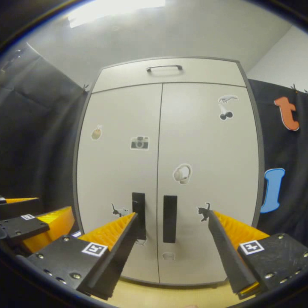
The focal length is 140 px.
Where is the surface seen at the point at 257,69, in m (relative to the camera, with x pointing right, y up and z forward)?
(1.555, 1.577, 1.291)

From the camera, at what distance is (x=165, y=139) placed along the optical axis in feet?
1.084

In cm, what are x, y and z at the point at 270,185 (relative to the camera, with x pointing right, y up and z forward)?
(64.6, -20.0, 53.8)

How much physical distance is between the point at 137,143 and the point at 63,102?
640 millimetres

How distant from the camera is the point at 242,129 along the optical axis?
0.291 meters

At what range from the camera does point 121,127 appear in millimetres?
360

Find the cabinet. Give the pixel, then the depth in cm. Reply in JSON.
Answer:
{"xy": [164, 180], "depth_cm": 31.6}

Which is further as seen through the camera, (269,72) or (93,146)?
(269,72)

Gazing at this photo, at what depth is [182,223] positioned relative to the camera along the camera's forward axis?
29.4 centimetres

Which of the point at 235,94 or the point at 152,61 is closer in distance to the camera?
the point at 235,94

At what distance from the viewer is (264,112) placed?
579 mm

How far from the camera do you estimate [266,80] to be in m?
1.124

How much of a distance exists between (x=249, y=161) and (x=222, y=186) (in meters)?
0.102

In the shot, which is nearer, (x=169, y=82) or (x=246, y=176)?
(x=246, y=176)

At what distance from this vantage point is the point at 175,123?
0.332 metres

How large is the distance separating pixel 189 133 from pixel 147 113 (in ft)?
0.408

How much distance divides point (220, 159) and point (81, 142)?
39.1cm

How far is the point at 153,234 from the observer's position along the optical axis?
12.12 inches
